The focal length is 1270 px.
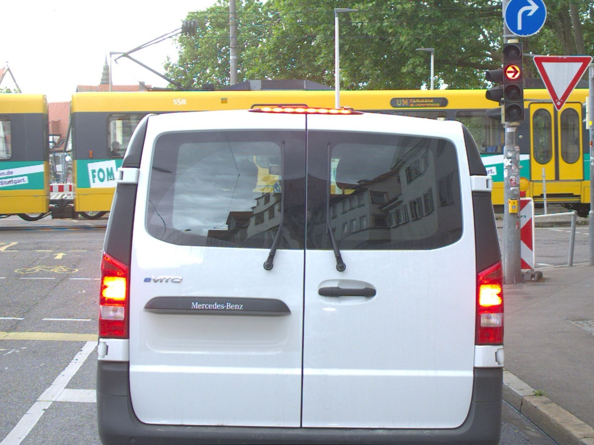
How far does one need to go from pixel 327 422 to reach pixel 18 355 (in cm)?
610

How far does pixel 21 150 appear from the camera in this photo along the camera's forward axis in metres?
31.6

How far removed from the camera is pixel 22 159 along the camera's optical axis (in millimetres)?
31591

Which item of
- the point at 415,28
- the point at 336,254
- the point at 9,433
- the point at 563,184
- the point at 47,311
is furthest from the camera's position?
the point at 415,28

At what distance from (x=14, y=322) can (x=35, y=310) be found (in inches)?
46.7

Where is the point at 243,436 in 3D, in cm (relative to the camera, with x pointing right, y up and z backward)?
(-23, -92, -547)

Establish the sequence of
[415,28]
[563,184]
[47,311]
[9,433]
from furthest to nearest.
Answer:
1. [415,28]
2. [563,184]
3. [47,311]
4. [9,433]

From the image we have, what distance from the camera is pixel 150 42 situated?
110 feet

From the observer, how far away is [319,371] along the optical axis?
5.45m

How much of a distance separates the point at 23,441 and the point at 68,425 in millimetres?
503

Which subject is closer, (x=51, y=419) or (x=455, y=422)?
(x=455, y=422)

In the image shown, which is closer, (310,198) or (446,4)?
(310,198)

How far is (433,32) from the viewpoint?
41796 mm

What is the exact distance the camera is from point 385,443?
5460mm

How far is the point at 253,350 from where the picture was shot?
5423mm

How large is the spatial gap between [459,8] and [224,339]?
3848 cm

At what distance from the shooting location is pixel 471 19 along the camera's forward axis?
42193 mm

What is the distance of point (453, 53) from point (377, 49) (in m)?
6.10

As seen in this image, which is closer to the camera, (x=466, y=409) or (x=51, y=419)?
(x=466, y=409)

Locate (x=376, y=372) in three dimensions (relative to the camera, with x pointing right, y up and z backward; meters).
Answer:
(0.34, -0.64, -5.44)

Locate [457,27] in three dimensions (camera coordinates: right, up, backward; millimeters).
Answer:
(5228, 6323, -41596)

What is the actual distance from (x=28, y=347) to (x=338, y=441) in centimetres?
647

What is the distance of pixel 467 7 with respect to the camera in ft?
138
